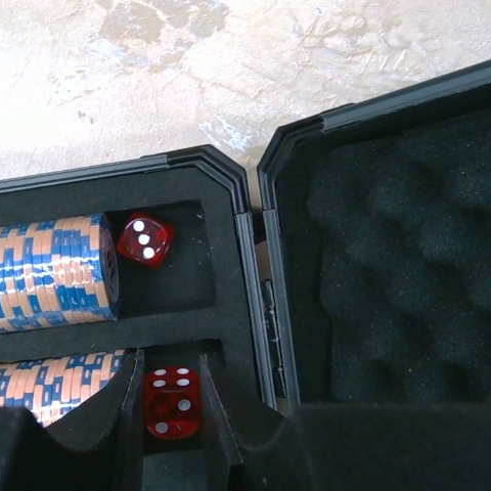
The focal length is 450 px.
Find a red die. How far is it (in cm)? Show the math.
Pixel: (171, 383)
Opposite edges: (172, 366), (172, 439)
Size in the image = 439 - 366 = 73 px
Actual size ≈ 2.0 cm
Distance from the camera = focal length · actual size / size in the image = 450 · 2.0 / 73 = 12.3 cm
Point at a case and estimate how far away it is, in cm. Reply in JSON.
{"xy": [430, 301], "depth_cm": 13.6}
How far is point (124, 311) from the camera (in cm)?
17.7
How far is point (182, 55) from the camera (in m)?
0.211
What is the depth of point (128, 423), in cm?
8.4
